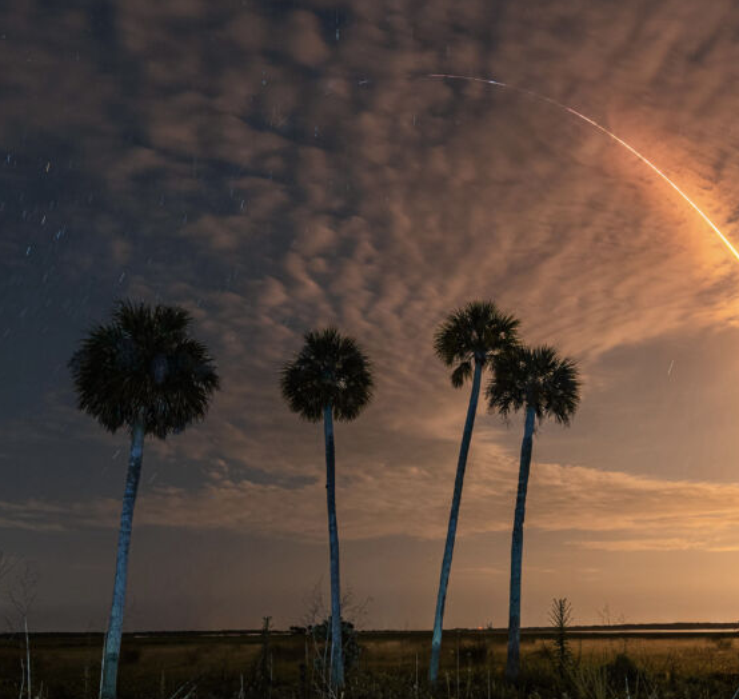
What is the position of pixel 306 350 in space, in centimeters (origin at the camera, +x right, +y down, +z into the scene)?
(-313, 11, 3614)

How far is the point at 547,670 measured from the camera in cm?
2768

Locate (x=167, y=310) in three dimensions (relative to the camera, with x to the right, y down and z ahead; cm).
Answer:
(-884, -164, 3219)

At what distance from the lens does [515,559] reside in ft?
97.6

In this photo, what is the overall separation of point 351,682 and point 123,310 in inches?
788

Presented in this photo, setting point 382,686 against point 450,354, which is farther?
point 450,354

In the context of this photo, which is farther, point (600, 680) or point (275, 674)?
point (275, 674)

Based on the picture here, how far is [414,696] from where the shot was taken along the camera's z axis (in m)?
13.2

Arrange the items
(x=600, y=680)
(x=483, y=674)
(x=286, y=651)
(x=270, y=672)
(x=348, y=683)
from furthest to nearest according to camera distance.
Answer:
1. (x=286, y=651)
2. (x=483, y=674)
3. (x=270, y=672)
4. (x=348, y=683)
5. (x=600, y=680)

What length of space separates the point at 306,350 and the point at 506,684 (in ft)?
63.8

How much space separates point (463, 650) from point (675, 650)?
485 inches

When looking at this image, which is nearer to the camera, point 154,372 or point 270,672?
point 270,672

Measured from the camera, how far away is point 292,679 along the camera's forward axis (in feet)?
100.0

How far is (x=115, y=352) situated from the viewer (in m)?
31.1

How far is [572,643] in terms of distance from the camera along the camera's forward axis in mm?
48372

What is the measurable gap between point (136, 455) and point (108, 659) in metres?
8.11

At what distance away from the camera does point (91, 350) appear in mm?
31390

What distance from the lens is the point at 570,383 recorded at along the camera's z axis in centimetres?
3402

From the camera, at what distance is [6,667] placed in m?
33.6

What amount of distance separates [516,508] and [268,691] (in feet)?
47.4

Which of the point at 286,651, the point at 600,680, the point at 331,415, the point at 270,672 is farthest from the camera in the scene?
the point at 286,651

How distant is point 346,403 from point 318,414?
4.88ft

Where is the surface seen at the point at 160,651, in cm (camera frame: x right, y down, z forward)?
(-1341, 1951, 4535)
